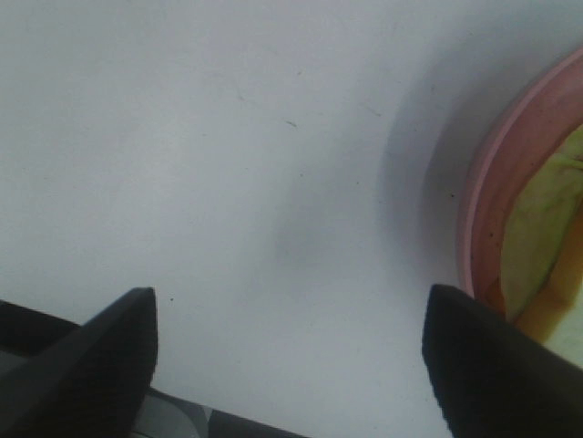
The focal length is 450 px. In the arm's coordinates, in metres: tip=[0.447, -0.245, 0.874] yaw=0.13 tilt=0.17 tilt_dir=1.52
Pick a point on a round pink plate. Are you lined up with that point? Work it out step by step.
Round pink plate: pixel (476, 197)
Spot straight below the gripper: (278, 215)
Offset right in the picture ≈ 0.090 m
Offset up in the picture ≈ 0.016 m
Picture right, in the arm's axes = (cos(yaw), sin(yaw)) = (cos(0.13), sin(0.13)) = (0.992, 0.130)
Picture up, in the arm's axes = (-sin(yaw), cos(yaw)) = (-0.130, 0.992)
Move = offset right × picture right + offset up × picture up = 0.090 × (0.992, 0.130) + 0.016 × (-0.130, 0.992) = (0.087, 0.028) m
Target = tip + move = (0.447, -0.245) + (0.087, 0.028) = (0.534, -0.217) m
Length of the move = √(0.087² + 0.028²) = 0.091 m
Lined up (within 0.02 m)? 0.091 ≥ 0.02, so no
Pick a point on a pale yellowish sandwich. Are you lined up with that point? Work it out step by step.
Pale yellowish sandwich: pixel (536, 228)
Spot straight below the gripper: (278, 215)
Offset right in the picture ≈ 0.122 m
Offset up in the picture ≈ 0.001 m
Picture right, in the arm's axes = (cos(yaw), sin(yaw)) = (cos(0.13), sin(0.13)) = (0.992, 0.130)
Picture up, in the arm's axes = (-sin(yaw), cos(yaw)) = (-0.130, 0.992)
Move = offset right × picture right + offset up × picture up = 0.122 × (0.992, 0.130) + 0.001 × (-0.130, 0.992) = (0.121, 0.017) m
Target = tip + move = (0.447, -0.245) + (0.121, 0.017) = (0.568, -0.228) m
Length of the move = √(0.121² + 0.017²) = 0.122 m
Lined up (within 0.02 m)? 0.122 ≥ 0.02, so no
